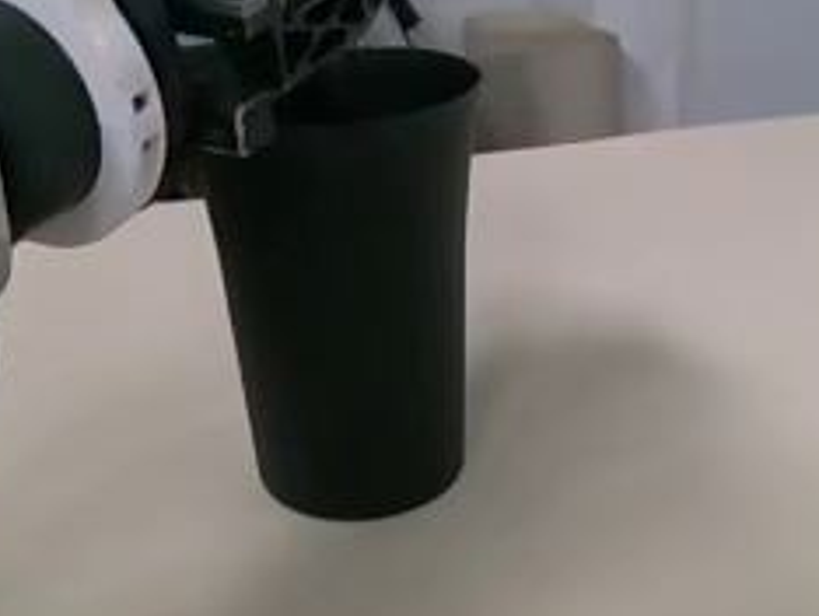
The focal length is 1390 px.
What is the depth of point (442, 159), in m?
0.328
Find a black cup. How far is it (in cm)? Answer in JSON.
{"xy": [334, 306], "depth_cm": 34.1}
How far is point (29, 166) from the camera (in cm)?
24.9
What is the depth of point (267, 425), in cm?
37.0
